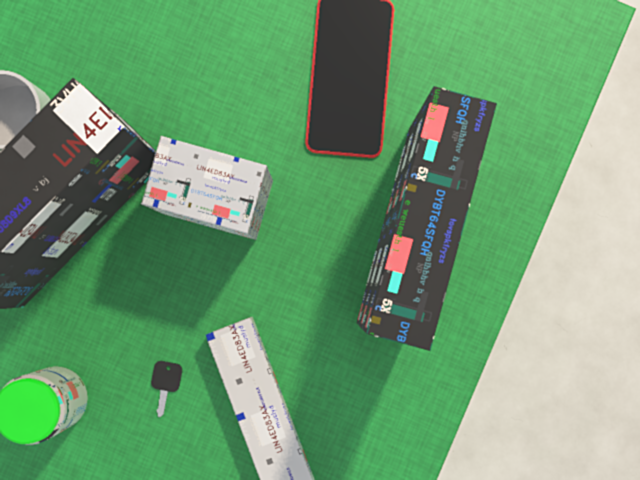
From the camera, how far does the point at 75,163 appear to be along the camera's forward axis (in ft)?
3.33

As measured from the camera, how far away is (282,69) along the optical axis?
1.30 metres

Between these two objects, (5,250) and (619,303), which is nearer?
(5,250)

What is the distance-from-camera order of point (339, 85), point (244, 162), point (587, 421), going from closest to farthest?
1. point (244, 162)
2. point (339, 85)
3. point (587, 421)

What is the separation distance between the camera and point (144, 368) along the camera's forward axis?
4.247ft

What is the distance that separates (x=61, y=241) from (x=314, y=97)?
28.3 centimetres

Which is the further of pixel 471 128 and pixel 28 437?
pixel 28 437

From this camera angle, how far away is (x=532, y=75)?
1.30 meters

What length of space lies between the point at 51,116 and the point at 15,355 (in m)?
0.35

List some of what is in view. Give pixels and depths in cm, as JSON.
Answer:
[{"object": "box", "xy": [208, 187], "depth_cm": 113.5}]

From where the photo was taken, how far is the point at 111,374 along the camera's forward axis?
4.247ft

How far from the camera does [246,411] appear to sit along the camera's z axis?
125.4 cm

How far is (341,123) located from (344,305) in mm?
174

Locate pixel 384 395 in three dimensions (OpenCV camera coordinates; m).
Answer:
(0.062, 0.149, 1.294)

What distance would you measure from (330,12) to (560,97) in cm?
23.6

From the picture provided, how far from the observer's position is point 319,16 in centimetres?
129.7

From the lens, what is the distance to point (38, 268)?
3.920 feet

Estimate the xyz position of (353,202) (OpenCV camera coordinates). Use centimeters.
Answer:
(3.2, -3.6, 130.0)
